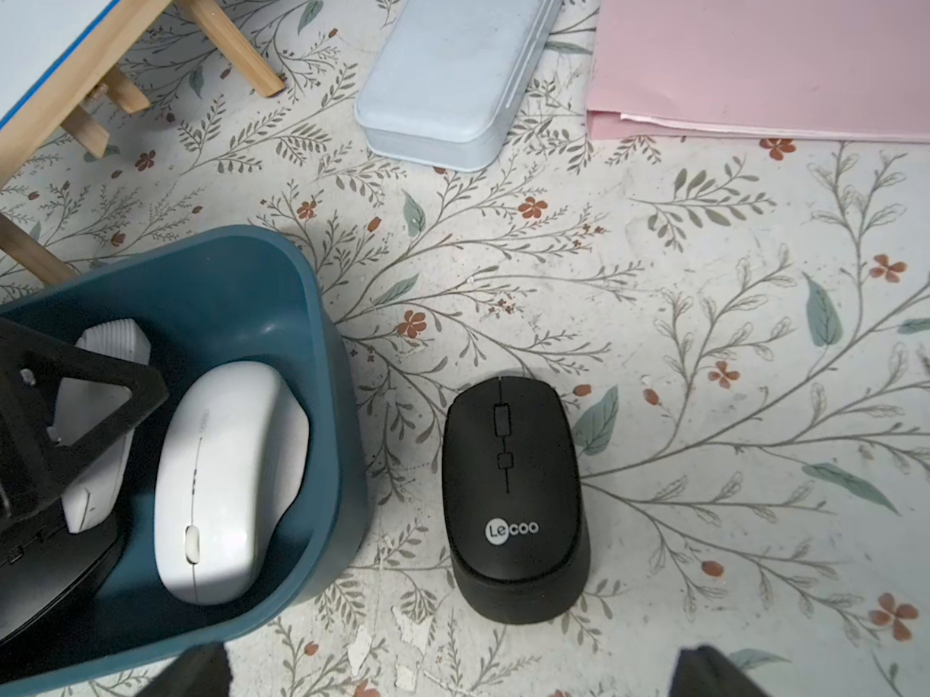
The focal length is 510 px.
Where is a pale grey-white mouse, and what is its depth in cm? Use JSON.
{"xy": [100, 488], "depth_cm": 21.8}
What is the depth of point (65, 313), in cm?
25.3
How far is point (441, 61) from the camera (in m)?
0.298
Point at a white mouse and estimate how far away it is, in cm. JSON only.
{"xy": [221, 485], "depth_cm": 23.1}
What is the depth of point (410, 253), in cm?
29.5
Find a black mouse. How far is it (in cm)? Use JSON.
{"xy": [15, 598], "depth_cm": 23.5}
